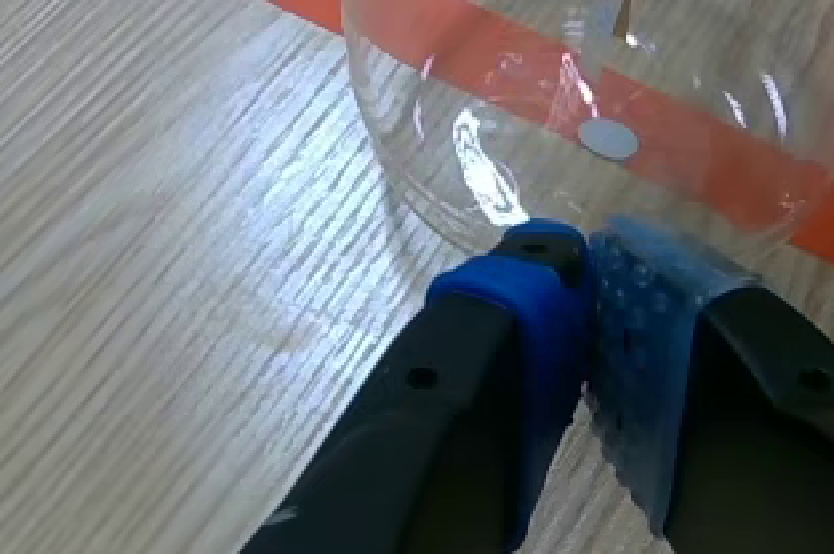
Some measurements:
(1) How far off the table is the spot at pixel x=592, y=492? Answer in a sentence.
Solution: Its height is 0.0 inches.
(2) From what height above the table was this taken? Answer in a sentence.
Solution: It's 6.8 inches up.
